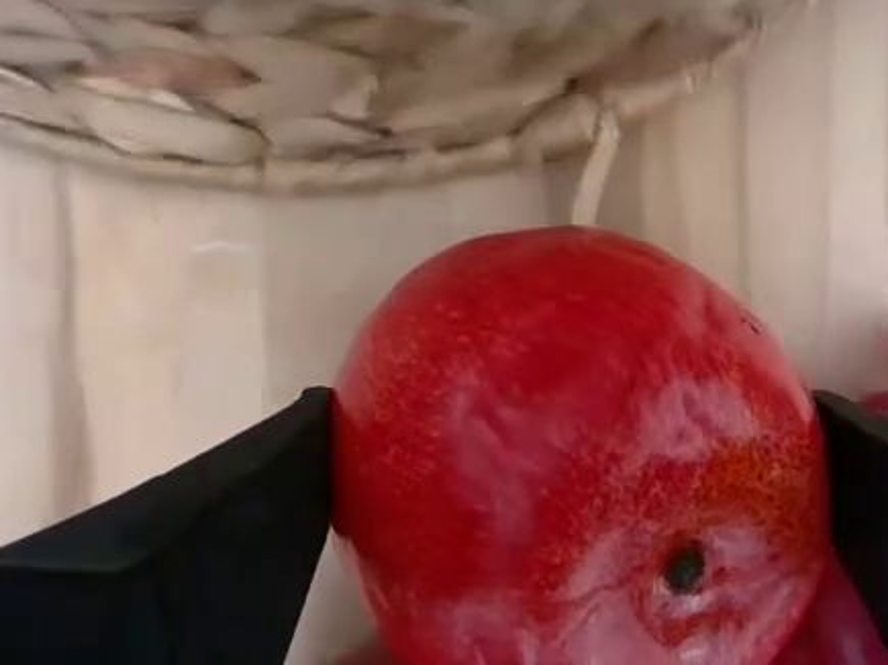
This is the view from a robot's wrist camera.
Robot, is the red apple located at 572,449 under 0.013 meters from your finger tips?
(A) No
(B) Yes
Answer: A
